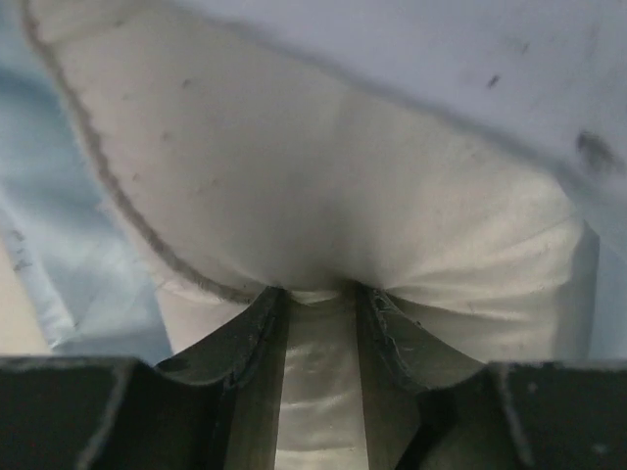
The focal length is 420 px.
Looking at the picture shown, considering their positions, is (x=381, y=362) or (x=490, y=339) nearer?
(x=381, y=362)

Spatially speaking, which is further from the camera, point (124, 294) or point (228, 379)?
point (124, 294)

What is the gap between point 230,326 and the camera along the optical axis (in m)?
0.10

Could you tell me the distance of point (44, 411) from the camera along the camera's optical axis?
3.1 centimetres

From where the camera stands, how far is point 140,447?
0.120ft

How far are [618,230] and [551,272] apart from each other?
2.9 cm

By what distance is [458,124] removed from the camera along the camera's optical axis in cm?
12.5

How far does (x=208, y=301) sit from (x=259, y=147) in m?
0.06

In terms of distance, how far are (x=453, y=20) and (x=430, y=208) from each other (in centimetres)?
5.7

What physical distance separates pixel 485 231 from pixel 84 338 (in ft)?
0.46

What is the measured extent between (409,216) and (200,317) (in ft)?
0.25

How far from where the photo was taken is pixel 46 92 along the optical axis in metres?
0.13

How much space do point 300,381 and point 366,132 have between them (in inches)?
3.35

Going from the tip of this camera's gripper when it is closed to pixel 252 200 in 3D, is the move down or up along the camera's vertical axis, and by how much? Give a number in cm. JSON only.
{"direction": "up", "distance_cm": 3.0}

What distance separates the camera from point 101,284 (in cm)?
15.0

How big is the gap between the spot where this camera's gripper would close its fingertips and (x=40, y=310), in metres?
0.10

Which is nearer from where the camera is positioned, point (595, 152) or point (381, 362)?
point (381, 362)

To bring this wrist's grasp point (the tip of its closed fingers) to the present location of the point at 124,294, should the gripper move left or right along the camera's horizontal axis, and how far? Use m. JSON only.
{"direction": "left", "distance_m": 0.069}

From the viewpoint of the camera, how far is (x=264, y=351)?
0.08 meters

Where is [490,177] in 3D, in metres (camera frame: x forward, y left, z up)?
(0.128, -0.055, 0.018)

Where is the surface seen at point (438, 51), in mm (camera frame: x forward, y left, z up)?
(124, -38, 55)

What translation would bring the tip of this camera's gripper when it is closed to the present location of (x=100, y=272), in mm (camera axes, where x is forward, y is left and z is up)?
(1, 78, 6)

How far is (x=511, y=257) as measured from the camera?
0.13 meters

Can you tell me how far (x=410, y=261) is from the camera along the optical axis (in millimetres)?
130

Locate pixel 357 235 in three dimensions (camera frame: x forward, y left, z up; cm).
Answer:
(13.2, -1.4, 0.0)
